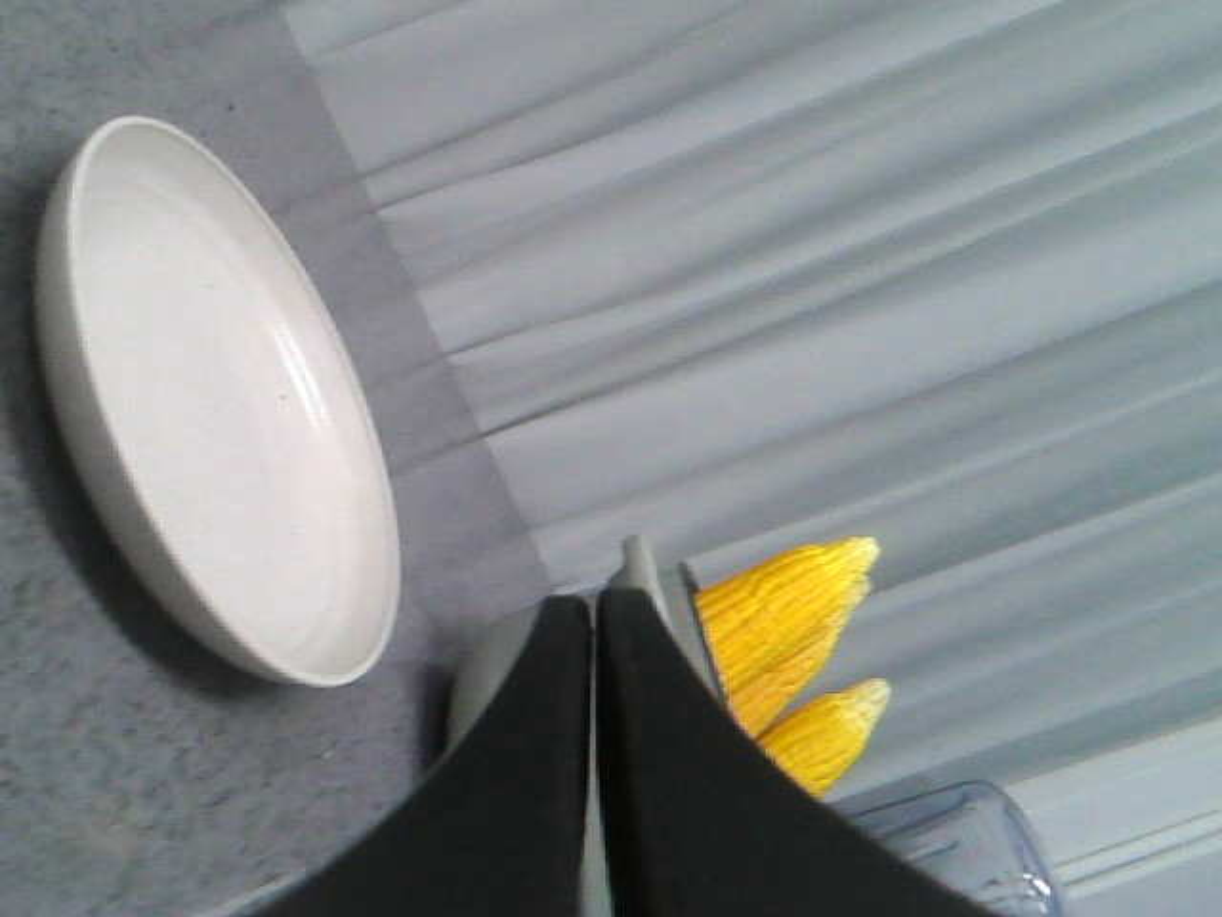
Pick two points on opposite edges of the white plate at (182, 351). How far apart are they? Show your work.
True size ≈ 17.1 cm
Opposite edges: (81, 150), (347, 681)
Size in pixels = √((347 - 81)² + (681 - 150)²) = 594 px
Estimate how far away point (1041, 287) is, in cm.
81.4
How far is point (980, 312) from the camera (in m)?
0.82
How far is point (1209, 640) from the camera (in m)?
1.00
